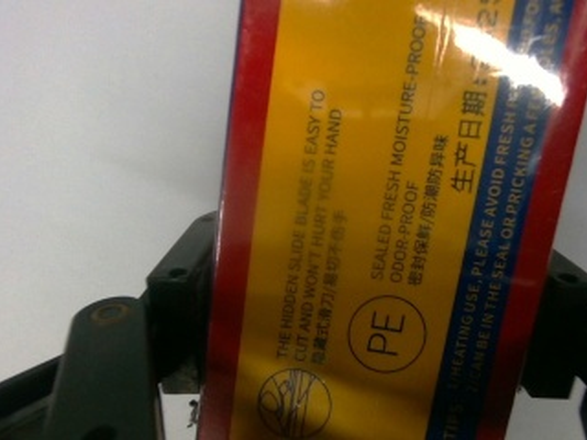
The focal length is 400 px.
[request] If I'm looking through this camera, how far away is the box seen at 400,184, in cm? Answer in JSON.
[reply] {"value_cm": 5.9}
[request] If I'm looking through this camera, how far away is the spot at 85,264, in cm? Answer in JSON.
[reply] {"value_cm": 13.6}
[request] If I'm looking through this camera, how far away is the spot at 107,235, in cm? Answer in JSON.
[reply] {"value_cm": 13.3}
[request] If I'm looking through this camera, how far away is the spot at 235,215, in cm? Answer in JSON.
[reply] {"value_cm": 6.4}
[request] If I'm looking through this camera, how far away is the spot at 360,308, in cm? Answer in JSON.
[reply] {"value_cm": 6.3}
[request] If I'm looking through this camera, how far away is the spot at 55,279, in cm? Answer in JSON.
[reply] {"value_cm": 13.9}
